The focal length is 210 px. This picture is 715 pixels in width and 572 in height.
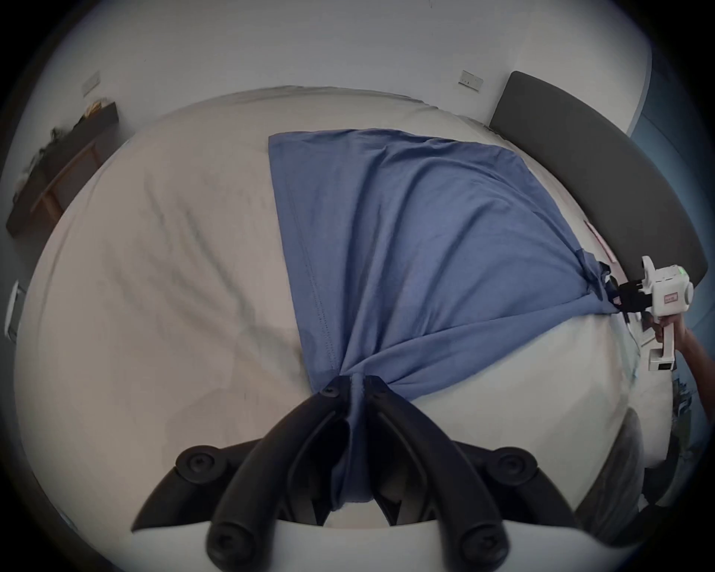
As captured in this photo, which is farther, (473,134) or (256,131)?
(473,134)

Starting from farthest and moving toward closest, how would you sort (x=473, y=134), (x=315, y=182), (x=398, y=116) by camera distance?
1. (x=473, y=134)
2. (x=398, y=116)
3. (x=315, y=182)

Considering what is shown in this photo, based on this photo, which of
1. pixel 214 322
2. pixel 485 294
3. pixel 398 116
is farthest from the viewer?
pixel 398 116

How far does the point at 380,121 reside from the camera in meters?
0.432

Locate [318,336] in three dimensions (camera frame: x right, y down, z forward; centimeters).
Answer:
(-2.7, 3.3, 13.9)

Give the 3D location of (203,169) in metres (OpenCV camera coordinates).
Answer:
(-0.228, -0.173, 0.226)

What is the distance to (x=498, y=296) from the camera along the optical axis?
0.614 ft

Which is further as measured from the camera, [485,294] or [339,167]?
[339,167]

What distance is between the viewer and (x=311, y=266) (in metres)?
0.167

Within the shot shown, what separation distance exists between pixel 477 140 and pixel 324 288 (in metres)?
0.803

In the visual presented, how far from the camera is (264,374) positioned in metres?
0.120

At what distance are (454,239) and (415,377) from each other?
14.9cm

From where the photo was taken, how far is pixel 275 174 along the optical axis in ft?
0.755

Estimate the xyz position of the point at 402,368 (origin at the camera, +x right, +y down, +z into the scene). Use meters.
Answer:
(0.031, 0.057, 0.137)

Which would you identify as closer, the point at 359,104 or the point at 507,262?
the point at 507,262

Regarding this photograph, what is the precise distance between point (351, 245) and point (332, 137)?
24.5 cm

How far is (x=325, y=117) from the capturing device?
0.393 m

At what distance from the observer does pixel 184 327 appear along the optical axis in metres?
0.122

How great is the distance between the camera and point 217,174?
8.76 inches

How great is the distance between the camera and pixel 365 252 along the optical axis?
0.187 m

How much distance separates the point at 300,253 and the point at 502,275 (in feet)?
0.695

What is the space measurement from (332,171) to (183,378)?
26.3 cm

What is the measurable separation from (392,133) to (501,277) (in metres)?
0.327
